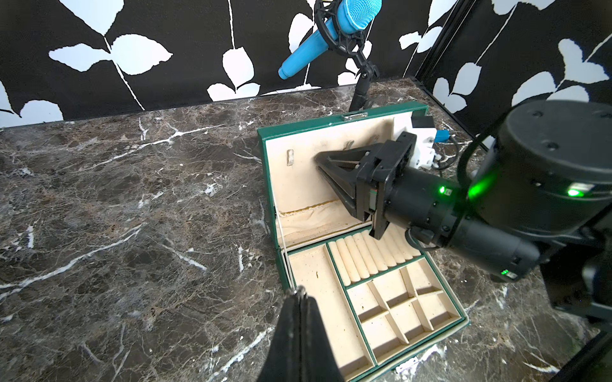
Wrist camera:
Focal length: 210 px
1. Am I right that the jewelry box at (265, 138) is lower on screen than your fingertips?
No.
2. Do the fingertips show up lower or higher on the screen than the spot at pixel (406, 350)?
In the photo, the fingertips appear higher than the spot at pixel (406, 350).
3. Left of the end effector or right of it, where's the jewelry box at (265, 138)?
Left.
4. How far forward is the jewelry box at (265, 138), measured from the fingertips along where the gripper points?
Something like 16.3 centimetres.
